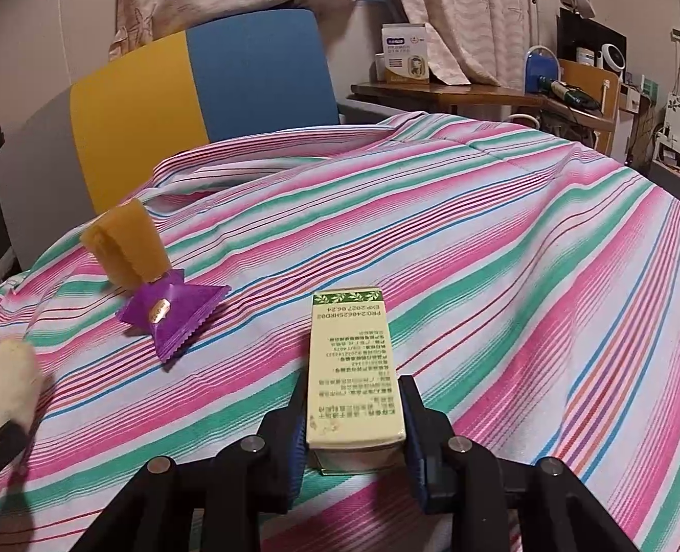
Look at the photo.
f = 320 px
measured depth of the pale yellow-green carton at (x=349, y=368) ... 10 cm
the spot at pixel (x=526, y=504) → the spot at pixel (x=137, y=352) length ... 20 cm
measured depth of the spot at pixel (x=454, y=498) ... 6 cm
the spot at pixel (x=476, y=466) depth value ... 6 cm
depth reading for the spot at pixel (x=230, y=237) ... 24 cm
